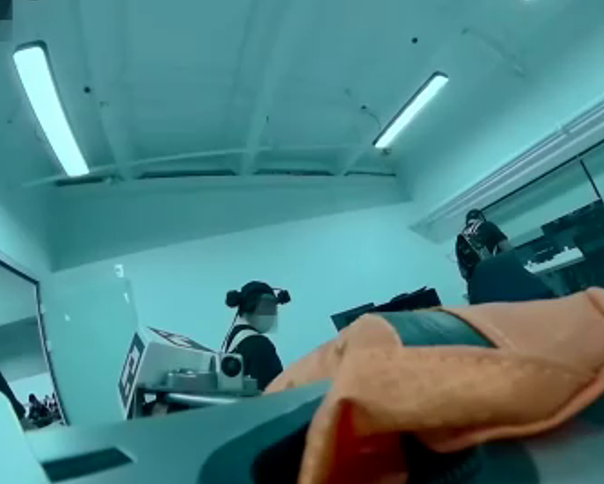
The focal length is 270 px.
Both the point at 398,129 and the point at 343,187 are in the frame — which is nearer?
the point at 398,129

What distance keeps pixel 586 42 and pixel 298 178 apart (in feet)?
12.894

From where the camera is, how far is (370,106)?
9.986 ft

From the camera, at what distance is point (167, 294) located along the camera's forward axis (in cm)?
281.5

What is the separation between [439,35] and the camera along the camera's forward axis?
2.150 meters

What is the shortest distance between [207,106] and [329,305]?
250.7cm

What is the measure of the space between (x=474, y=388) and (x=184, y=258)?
3.257 meters

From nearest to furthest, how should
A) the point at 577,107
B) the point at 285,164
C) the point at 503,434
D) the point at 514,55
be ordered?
the point at 503,434
the point at 577,107
the point at 514,55
the point at 285,164

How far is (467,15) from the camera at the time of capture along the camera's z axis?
73.01 inches

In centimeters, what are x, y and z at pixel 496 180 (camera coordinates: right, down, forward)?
(237.2, -79.5, 279.8)

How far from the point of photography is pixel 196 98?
2588 mm

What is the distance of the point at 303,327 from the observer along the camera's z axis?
293.7 centimetres

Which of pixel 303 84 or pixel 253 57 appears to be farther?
pixel 303 84

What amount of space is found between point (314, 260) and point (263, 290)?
2.051m

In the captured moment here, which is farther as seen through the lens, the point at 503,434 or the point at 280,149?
the point at 280,149

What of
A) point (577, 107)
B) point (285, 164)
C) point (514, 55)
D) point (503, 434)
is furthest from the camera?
point (285, 164)

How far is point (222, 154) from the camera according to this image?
3.474m

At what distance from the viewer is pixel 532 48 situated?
6.653ft

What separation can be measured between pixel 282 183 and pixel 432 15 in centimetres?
267.4

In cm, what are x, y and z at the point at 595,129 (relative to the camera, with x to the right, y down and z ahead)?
(310.6, -129.4, 177.1)

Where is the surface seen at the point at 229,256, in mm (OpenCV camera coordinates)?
(-815, 161, 3141)

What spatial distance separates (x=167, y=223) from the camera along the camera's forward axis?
315.6cm

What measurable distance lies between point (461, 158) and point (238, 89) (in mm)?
2941
